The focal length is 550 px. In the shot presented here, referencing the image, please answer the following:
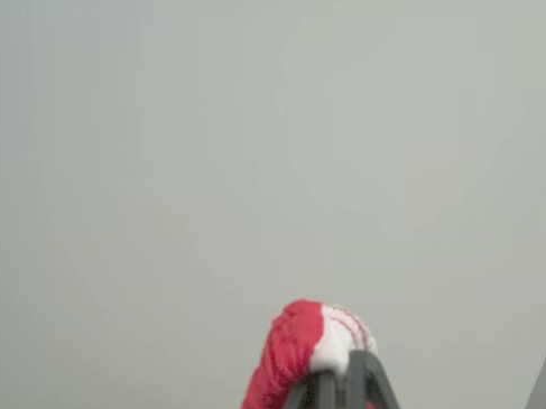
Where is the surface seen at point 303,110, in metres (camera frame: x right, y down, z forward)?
(0.035, -0.106, 0.674)

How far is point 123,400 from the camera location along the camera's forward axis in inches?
29.71

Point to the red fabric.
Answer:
[288,378]

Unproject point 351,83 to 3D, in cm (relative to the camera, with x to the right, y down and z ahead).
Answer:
(8.7, -13.2, 64.9)

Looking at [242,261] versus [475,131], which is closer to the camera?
[475,131]

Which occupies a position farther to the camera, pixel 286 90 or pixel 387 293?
pixel 286 90

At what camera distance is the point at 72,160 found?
0.84m

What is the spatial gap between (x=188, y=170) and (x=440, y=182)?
1.055 feet

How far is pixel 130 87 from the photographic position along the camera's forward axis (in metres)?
0.80

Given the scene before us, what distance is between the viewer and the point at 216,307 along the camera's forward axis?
2.297 ft

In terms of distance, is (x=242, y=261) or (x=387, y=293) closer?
(x=387, y=293)

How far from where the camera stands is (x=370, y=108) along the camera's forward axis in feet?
2.08

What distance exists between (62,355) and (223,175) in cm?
37.0

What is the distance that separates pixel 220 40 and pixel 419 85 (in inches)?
10.30

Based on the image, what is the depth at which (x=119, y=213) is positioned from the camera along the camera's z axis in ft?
2.58

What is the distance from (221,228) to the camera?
2.328 ft

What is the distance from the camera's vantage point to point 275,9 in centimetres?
70.4

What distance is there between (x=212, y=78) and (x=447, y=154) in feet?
1.02
